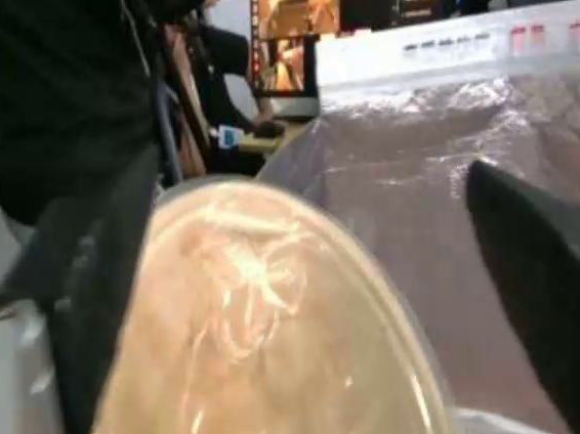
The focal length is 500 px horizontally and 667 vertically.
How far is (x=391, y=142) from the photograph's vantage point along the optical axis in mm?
349

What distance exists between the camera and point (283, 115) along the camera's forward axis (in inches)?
65.99

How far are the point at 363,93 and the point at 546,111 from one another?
11.4 centimetres

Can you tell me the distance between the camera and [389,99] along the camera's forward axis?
13.49 inches

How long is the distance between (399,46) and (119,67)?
73.4 cm

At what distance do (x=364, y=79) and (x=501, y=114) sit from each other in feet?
0.295

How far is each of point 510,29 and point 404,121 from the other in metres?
0.077

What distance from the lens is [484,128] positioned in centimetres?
32.3

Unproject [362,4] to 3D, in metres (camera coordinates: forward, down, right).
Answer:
(1.332, -0.430, 0.192)

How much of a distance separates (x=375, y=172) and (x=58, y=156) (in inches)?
27.27

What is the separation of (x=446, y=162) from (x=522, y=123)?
0.159ft

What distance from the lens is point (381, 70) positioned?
1.117ft

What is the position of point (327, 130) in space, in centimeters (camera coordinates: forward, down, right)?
(36.7, -4.8, 2.7)

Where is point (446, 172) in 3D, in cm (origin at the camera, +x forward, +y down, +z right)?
(33.4, -2.3, 10.3)

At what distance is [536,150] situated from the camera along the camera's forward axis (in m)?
0.308

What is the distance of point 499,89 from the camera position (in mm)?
315

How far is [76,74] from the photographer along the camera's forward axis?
0.865 metres

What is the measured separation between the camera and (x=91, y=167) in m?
0.900
